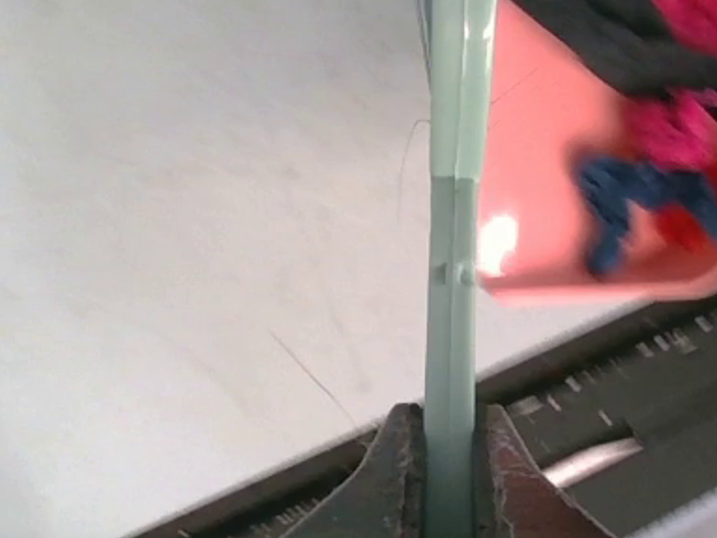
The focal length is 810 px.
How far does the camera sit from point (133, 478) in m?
0.439

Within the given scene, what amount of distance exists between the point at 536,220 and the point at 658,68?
7.5 cm

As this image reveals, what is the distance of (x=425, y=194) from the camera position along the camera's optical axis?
1.515ft

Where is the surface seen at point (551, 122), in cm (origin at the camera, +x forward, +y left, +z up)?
(32.0, -7.8, 5.8)

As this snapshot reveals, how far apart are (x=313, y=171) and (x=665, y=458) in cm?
29.1

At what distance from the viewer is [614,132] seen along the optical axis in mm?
317

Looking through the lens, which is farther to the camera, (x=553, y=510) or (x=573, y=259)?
(x=573, y=259)

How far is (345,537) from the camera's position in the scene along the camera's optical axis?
83 millimetres

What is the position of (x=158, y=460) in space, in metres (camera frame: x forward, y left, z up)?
(0.441, 0.105, -0.103)

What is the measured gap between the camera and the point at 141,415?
17.23 inches

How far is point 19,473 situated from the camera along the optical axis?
16.82 inches

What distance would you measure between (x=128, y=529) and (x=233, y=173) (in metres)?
0.197

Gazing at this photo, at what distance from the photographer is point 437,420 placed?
119 mm

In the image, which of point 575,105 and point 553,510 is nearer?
point 553,510

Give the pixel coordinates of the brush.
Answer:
(459, 154)

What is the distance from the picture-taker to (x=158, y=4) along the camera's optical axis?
426 mm

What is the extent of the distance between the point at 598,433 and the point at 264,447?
20.8 centimetres

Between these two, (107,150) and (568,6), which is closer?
(568,6)
